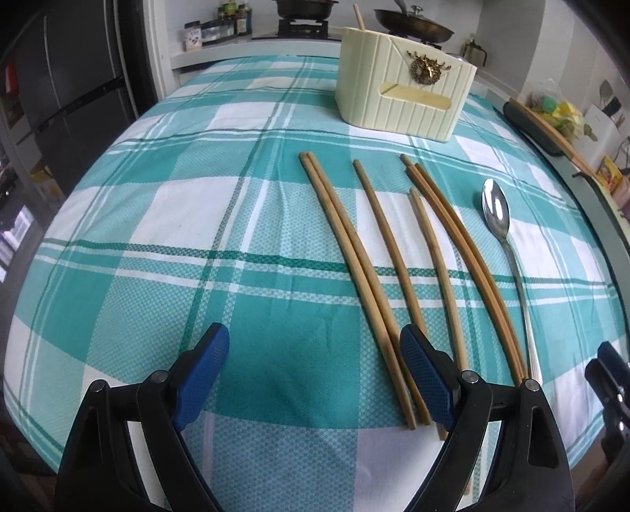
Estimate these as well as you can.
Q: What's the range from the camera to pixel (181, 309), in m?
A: 0.13 m
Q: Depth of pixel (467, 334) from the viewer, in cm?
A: 13 cm
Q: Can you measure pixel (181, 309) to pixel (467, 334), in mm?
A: 179 mm
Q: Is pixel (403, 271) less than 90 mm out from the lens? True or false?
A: false
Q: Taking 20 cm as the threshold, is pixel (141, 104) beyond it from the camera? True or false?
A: true
